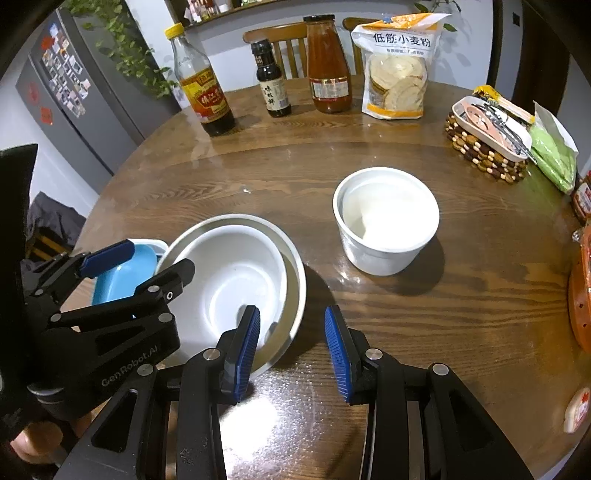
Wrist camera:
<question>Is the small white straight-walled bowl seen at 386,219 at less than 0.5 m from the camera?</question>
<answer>yep</answer>
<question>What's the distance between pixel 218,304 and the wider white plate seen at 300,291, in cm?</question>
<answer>9.7 cm</answer>
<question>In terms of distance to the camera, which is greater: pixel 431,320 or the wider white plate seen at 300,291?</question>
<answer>pixel 431,320</answer>
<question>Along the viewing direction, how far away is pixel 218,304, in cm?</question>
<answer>20.4 cm</answer>
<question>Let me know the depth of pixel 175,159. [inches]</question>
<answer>15.2 in</answer>
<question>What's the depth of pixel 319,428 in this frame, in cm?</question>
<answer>14.8 cm</answer>
